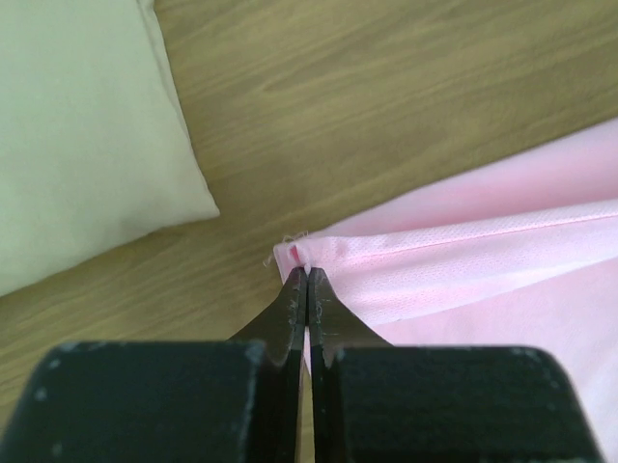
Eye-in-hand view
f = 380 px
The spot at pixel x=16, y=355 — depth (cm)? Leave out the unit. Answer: 23.2
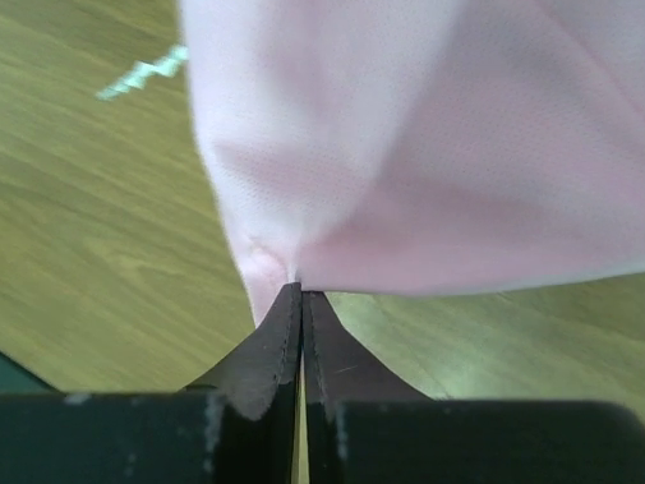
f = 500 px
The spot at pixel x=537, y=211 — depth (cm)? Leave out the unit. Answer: 14.3
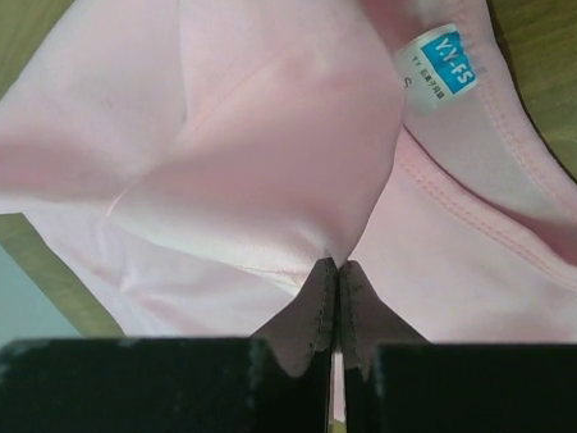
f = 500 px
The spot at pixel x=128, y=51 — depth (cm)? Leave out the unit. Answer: 28.5
